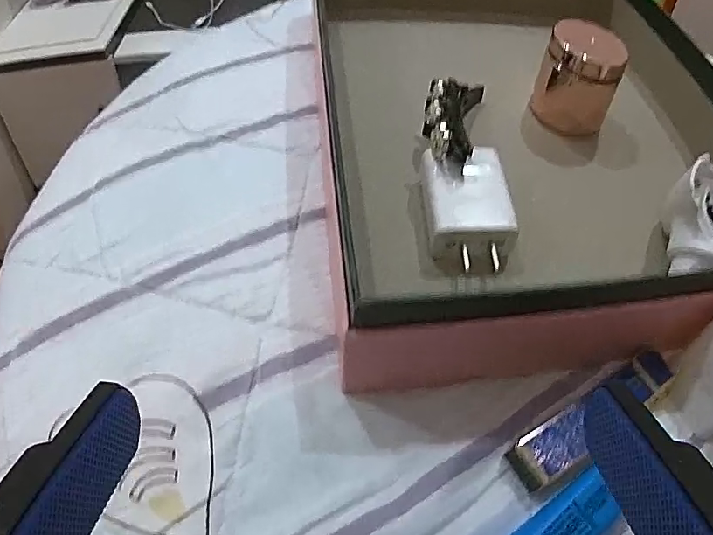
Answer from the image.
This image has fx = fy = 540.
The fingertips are 2.6 inches off the bed.
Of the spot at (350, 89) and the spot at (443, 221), the spot at (443, 221) is higher.
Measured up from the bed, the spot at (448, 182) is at 0.9 inches.
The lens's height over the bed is 7.5 inches.
